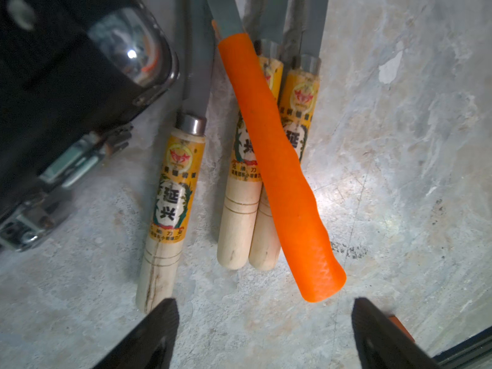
the black case at (x=37, y=96) relative to the jaws, all three axes please
Report lengths in cm. Return JSON. Use signs: + is right and down and forward.
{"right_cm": -6.7, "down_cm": -8.3, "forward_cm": 0.4}

